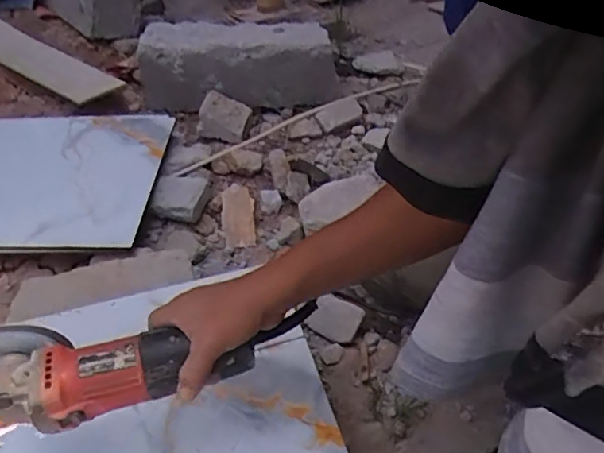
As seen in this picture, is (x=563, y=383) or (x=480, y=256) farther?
(x=480, y=256)

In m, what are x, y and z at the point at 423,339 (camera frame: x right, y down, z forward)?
(0.065, 0.061, 0.300)

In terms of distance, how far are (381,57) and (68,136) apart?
2.568ft

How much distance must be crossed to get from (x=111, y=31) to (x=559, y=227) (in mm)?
1567

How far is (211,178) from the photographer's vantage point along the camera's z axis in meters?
1.13

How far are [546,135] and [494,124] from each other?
0.03 metres

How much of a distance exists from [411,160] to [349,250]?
252 millimetres

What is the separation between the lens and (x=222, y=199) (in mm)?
1061

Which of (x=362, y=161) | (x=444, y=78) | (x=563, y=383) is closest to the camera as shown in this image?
(x=563, y=383)

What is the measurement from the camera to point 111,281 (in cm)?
80.5

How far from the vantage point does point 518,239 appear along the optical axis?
0.25 metres

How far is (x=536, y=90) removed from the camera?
222mm

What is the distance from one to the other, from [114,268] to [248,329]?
0.39 m

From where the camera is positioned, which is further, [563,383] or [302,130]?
[302,130]

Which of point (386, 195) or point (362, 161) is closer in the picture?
point (386, 195)

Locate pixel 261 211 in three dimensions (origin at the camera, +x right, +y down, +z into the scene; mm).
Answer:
(-77, -28, 1054)

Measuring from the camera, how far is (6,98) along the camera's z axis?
1.43 meters

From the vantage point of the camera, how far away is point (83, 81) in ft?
4.68

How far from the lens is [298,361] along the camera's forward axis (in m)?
0.68

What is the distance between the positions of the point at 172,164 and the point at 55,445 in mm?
604

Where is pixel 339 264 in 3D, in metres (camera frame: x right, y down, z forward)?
(0.034, 0.034, 0.510)

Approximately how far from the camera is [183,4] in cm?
171.3

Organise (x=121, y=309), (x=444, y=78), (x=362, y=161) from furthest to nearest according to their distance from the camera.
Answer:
(x=362, y=161) > (x=121, y=309) > (x=444, y=78)
